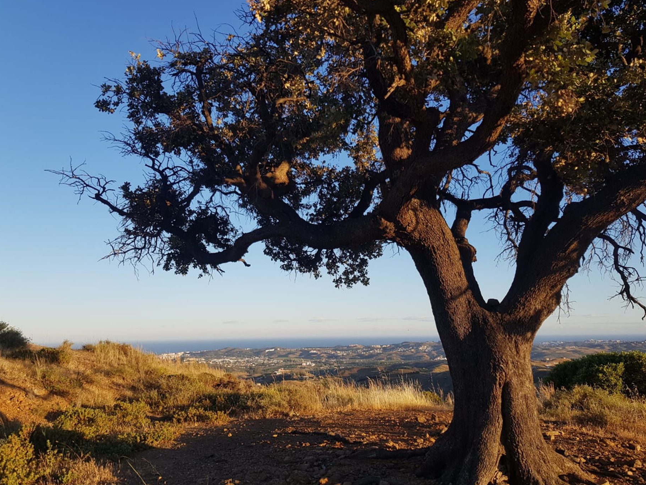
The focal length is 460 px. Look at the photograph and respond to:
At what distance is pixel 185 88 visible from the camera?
8.81 m

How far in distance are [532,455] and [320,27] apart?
247 inches

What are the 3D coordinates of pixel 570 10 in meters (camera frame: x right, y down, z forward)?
(2.97, -2.78, 5.40)

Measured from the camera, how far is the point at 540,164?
6.96m

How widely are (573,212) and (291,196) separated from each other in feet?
17.5

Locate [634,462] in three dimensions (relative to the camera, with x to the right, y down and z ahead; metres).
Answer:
(4.16, 2.93, 6.02)

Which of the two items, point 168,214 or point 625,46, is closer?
point 625,46

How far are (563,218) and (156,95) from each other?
7480 mm

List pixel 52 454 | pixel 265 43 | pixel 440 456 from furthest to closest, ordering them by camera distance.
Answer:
1. pixel 265 43
2. pixel 52 454
3. pixel 440 456

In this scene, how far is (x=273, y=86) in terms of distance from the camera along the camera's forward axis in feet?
26.4

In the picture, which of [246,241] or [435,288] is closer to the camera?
[435,288]

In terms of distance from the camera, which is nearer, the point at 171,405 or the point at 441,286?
the point at 441,286

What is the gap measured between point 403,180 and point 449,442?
333 centimetres

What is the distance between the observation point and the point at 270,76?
8.01 metres

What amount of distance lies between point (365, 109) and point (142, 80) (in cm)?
473

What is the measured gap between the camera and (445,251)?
20.5 ft

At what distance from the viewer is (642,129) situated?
6.05 meters

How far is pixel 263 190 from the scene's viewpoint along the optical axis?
25.3ft

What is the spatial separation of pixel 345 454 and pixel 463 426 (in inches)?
72.4

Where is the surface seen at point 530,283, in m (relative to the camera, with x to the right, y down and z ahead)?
(2.65, 0.53, 5.77)

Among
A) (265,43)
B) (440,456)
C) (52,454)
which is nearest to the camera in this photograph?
(440,456)

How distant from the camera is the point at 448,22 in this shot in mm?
5787

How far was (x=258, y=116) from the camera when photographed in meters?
8.70
